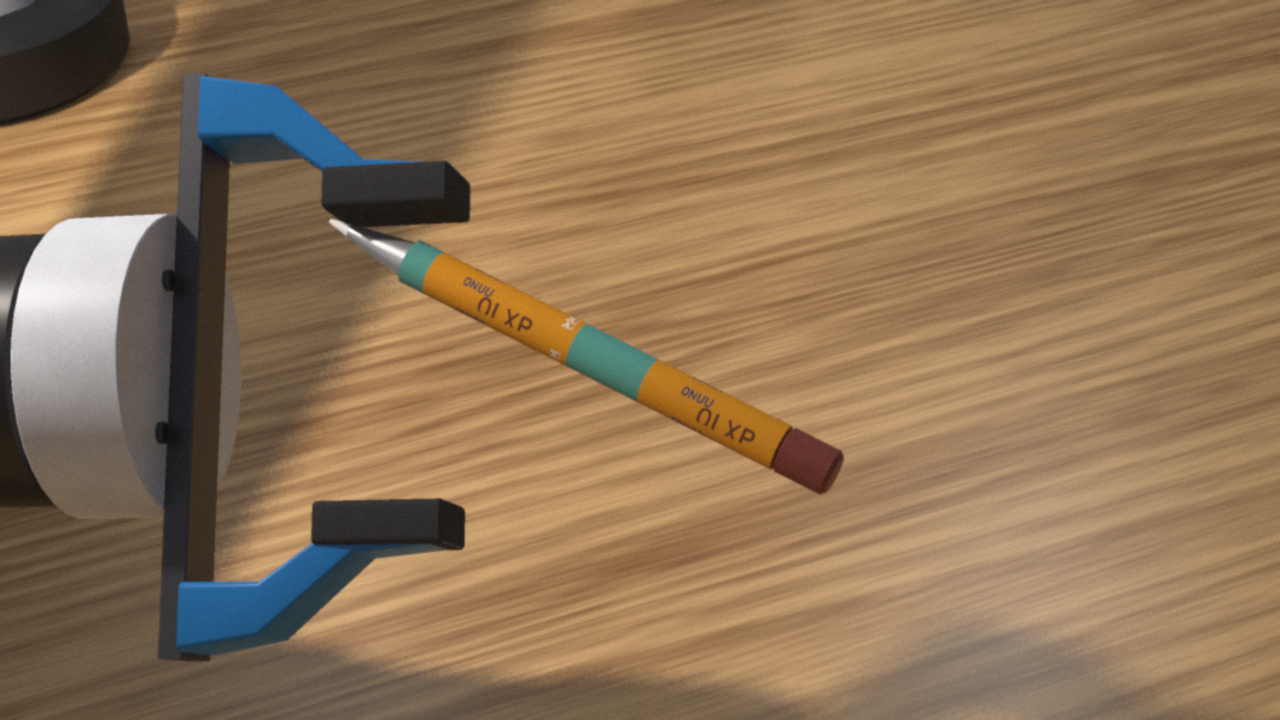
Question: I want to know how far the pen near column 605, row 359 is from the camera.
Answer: 423mm

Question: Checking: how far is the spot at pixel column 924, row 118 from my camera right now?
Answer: 776mm

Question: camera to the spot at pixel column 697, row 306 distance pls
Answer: 676mm

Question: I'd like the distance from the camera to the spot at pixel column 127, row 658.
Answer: 546mm

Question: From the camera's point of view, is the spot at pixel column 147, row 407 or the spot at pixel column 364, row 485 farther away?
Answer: the spot at pixel column 364, row 485

